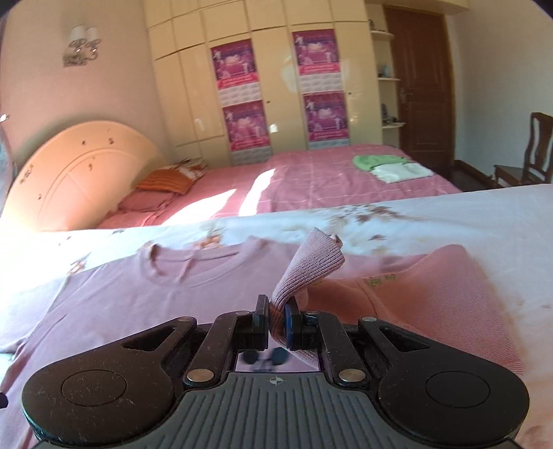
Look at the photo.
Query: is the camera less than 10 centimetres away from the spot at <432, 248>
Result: no
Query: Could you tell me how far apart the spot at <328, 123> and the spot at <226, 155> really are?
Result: 103 centimetres
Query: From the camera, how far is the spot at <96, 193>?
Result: 130 centimetres
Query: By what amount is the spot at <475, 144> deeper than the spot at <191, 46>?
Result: 42 centimetres
